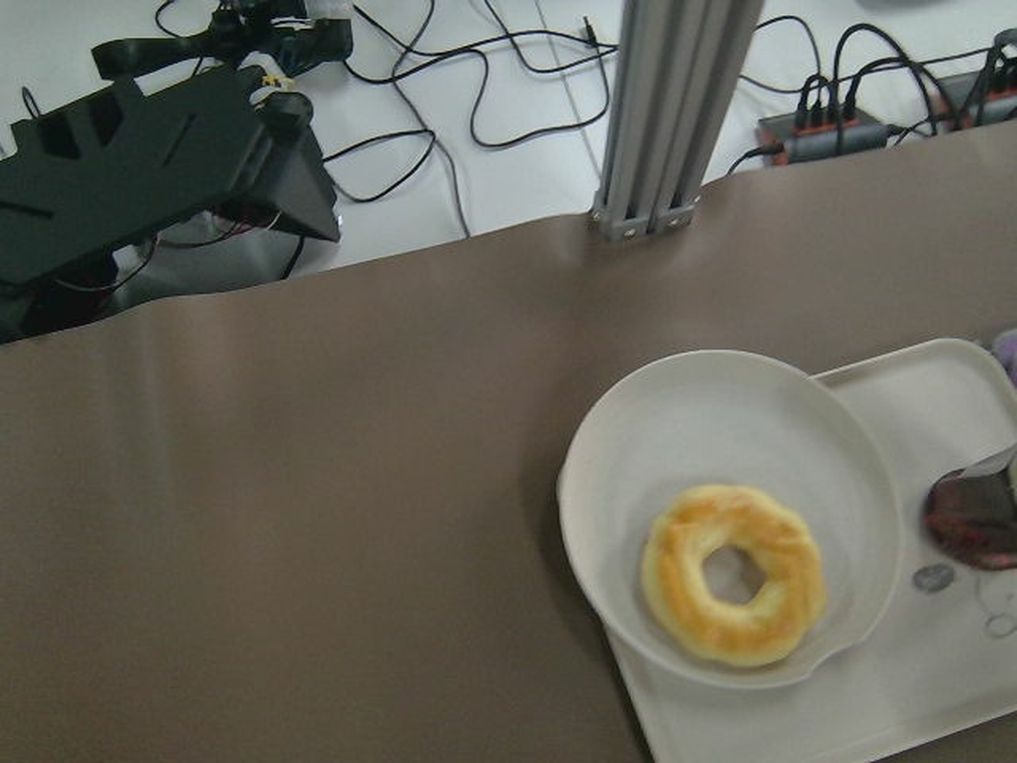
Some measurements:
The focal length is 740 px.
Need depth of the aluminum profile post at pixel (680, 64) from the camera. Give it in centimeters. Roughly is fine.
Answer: 38 cm.
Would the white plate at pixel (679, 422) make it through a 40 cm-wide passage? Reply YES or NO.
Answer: YES.
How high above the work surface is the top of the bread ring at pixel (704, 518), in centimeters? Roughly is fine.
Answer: 4 cm.
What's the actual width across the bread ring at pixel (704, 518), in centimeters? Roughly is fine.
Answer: 10 cm.
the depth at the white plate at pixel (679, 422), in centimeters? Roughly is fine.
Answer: 47 cm.
